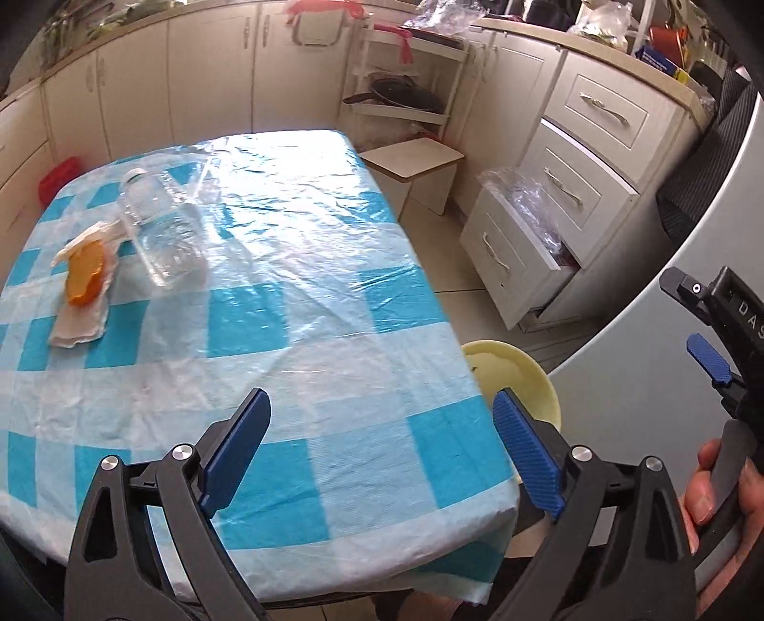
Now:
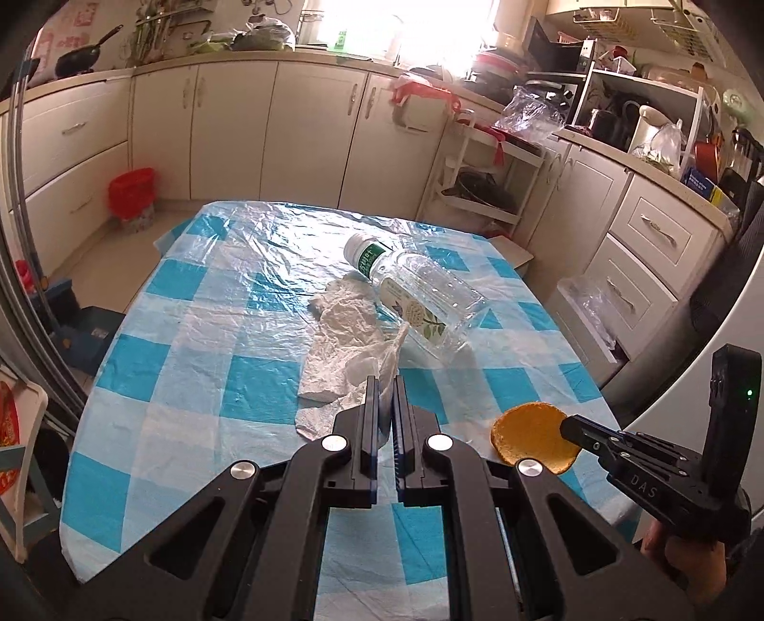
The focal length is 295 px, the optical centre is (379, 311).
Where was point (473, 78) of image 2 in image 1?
out of view
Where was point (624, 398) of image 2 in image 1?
[583, 313]
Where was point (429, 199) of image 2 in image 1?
[345, 112]
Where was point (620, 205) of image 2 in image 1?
[555, 86]
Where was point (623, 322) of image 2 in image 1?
[569, 221]
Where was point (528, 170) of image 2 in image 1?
[452, 66]
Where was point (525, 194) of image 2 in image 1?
[450, 91]
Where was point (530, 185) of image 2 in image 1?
[455, 81]
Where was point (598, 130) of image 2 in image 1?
[533, 19]
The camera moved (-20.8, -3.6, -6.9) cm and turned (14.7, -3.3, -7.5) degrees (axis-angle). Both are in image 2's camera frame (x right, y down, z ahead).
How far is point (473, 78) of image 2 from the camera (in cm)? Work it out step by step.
Match in image 1: out of view, so can't triangulate
Depth by eye ≈ 123.4 cm
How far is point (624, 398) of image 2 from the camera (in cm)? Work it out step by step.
Match in image 1: (583, 313)
Lens distortion: too large to triangulate
Depth by eye ≈ 73.9 cm
